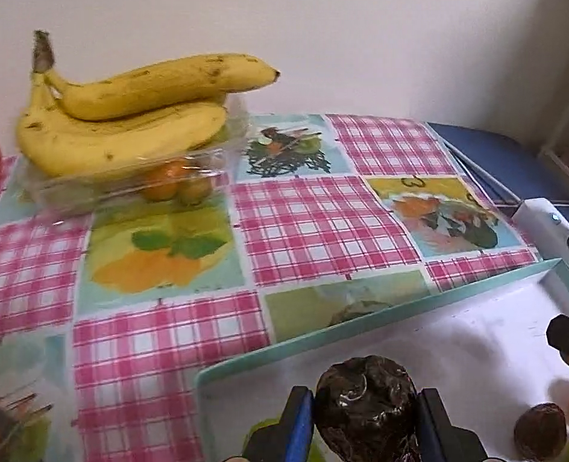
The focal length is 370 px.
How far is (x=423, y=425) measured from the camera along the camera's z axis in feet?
0.284

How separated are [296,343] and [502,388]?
0.138 metres

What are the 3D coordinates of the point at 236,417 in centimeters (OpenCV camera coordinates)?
(-2.8, 9.3, 17.2)

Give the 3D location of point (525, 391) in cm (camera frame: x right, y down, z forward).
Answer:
(15.6, 10.2, 18.7)

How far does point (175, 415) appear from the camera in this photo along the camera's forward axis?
174 mm

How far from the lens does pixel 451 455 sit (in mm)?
65

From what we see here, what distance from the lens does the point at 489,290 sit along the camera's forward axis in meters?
0.229

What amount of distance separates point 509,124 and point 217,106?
0.452m

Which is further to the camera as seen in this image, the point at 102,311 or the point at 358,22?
the point at 358,22

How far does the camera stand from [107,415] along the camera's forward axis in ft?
0.555

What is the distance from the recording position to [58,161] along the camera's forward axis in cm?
22.4

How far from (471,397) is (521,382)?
44 millimetres

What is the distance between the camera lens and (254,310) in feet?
0.717

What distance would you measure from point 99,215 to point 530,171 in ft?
1.678

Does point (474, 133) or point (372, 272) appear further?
point (474, 133)

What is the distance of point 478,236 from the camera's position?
28.6cm

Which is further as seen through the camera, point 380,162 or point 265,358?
point 380,162
